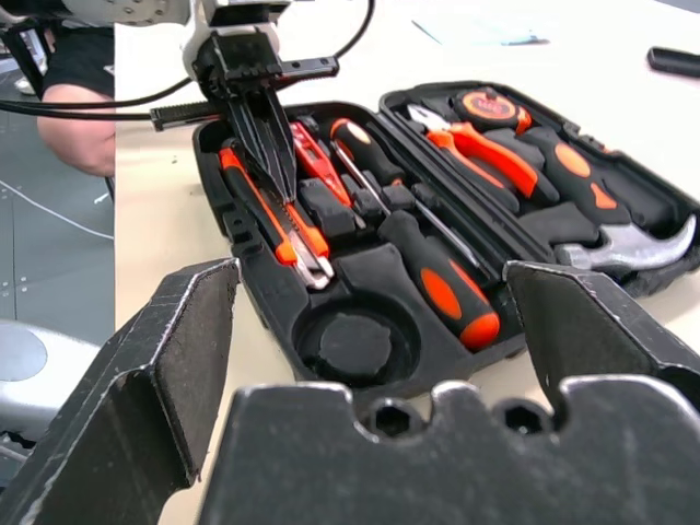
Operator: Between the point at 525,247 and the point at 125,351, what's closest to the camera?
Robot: point at 125,351
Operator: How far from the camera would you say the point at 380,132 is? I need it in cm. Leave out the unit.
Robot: 33.4
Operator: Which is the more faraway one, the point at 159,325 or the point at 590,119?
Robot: point at 590,119
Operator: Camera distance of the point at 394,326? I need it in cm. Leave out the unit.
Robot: 20.8
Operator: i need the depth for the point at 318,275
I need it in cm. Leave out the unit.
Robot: 22.4
